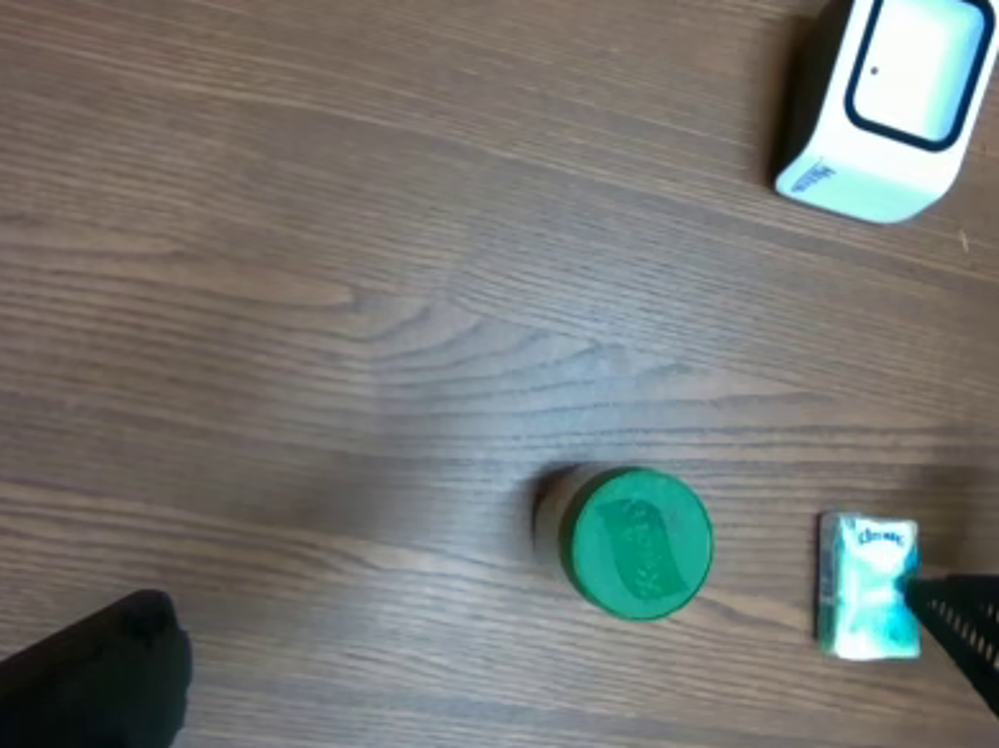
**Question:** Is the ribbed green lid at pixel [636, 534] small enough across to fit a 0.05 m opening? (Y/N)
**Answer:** N

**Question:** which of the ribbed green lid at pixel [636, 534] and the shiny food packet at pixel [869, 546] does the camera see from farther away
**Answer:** My answer is the shiny food packet.

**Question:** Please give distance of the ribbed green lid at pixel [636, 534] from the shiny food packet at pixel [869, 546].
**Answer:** That's roughly 0.173 m.

